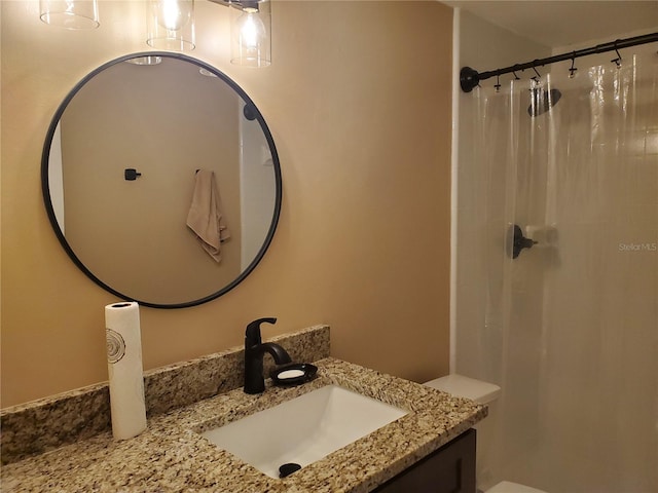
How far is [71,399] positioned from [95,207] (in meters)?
0.44

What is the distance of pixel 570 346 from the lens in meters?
2.12

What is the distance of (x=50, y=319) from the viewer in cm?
106

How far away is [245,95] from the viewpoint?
1.37 meters

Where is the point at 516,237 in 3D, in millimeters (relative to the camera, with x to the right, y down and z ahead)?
(876, -41, 2188)

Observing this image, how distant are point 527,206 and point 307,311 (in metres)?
1.20

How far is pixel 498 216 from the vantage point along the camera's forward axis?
7.22 feet

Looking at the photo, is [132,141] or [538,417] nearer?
[132,141]

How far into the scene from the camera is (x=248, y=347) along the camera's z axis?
1.32 meters

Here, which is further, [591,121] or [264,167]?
[591,121]

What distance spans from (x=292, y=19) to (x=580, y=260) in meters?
1.56

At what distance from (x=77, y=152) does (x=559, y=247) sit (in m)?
1.94

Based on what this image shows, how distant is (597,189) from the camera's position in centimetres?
196

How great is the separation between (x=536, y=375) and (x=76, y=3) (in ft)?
7.36

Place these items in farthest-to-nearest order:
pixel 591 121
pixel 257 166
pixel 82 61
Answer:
pixel 591 121, pixel 257 166, pixel 82 61

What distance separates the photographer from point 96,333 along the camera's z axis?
113cm

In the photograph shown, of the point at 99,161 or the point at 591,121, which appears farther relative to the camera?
the point at 591,121

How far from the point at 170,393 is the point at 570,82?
1.94 m

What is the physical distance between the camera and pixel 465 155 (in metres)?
2.20

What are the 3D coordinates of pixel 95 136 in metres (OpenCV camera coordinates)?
(-0.56, -0.26, 1.12)

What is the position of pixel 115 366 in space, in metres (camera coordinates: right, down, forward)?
(-0.48, 0.27, 1.05)

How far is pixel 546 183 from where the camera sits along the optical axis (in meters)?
2.08

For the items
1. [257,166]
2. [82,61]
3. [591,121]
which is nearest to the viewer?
[82,61]
